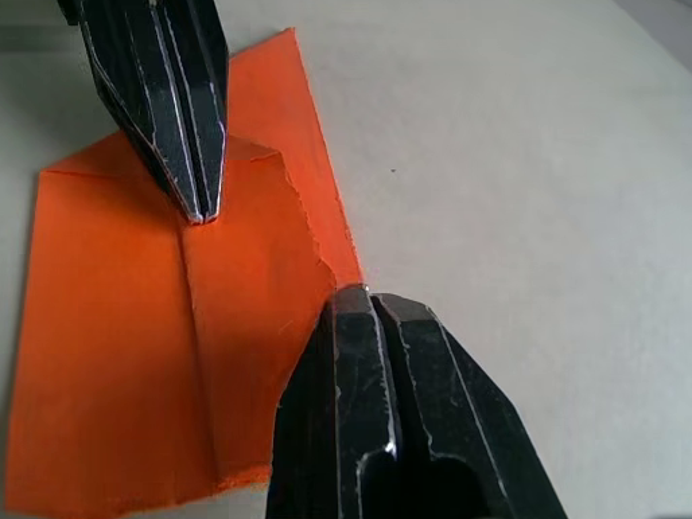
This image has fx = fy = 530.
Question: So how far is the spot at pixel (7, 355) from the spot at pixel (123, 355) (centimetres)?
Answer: approximately 2.1 centimetres

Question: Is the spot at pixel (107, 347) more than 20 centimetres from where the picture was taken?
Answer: no

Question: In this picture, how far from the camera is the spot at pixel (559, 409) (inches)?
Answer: approximately 4.7 inches

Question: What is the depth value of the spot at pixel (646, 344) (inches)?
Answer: approximately 5.5 inches

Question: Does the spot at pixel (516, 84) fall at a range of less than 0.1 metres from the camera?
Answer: no

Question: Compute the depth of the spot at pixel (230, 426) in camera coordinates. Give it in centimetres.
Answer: approximately 9.8 centimetres

